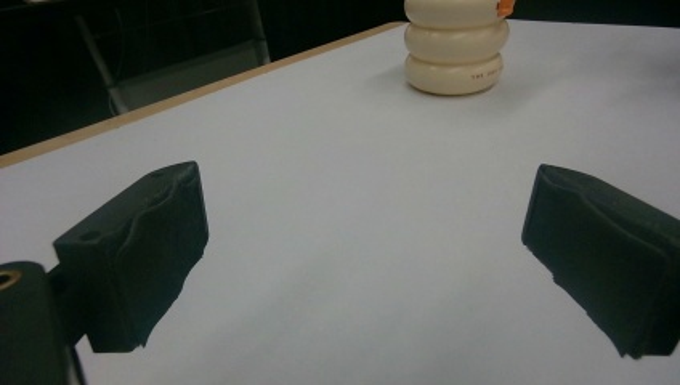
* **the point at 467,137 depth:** 29.4 cm.
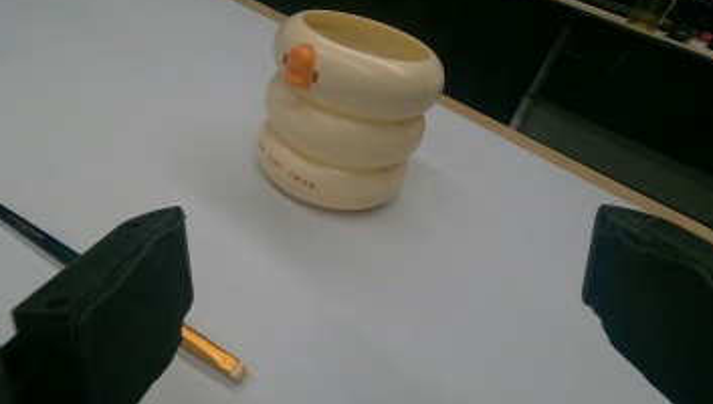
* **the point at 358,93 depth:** 22.6 cm.
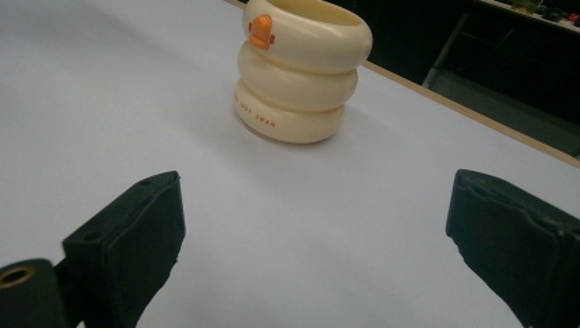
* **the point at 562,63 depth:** 131.9 cm.
